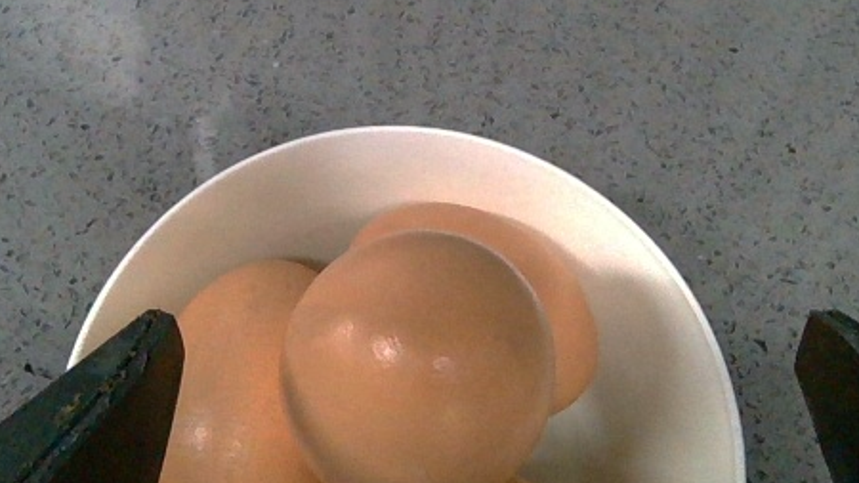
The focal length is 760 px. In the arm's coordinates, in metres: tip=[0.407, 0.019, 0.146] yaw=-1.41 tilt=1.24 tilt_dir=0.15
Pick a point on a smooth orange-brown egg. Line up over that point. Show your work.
Smooth orange-brown egg: at (420, 371)
Going straight down, the gripper lands at: (472, 332)
Offset right in the picture ~ -0.007 m
Offset up in the picture ~ -0.004 m
Picture right, in the arm's axes = (cos(yaw), sin(yaw)) = (cos(-1.41), sin(-1.41)) = (0.160, -0.987)
Picture up, in the arm's axes = (-sin(yaw), cos(yaw)) = (0.987, 0.160)
Move = offset right * picture right + offset up * picture up = -0.007 * (0.160, -0.987) + (-0.004) * (0.987, 0.160) = (-0.005, 0.006) m
Goal = tip + move = (0.407, 0.019) + (-0.005, 0.006) = (0.402, 0.025) m
Distance to move = sqrt((-0.005)**2 + 0.006**2) = 0.008 m
Lined up before moving (within 0.02 m)? 0.008 < 0.02, so yes
